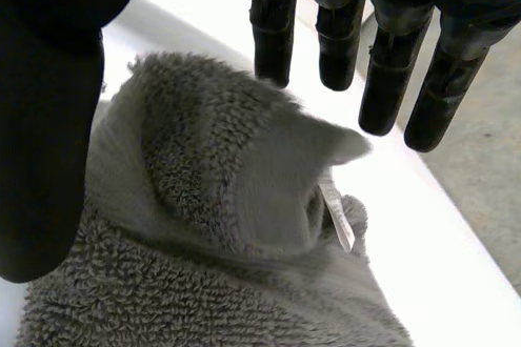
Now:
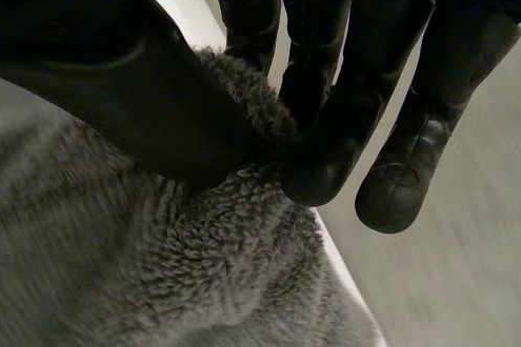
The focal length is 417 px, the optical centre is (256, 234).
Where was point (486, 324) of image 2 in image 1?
out of view
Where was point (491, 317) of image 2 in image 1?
out of view
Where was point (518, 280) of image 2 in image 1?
out of view
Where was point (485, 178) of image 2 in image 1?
out of view
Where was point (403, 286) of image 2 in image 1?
out of view
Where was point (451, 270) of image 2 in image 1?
out of view
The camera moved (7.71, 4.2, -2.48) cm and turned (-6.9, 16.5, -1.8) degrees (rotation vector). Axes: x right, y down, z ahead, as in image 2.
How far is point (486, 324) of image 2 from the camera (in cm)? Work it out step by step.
In image 1: out of view, so can't triangulate
Depth by eye ~ 56.5 cm
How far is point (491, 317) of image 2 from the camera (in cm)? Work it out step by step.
In image 1: out of view, so can't triangulate
Depth by eye ~ 56.3 cm
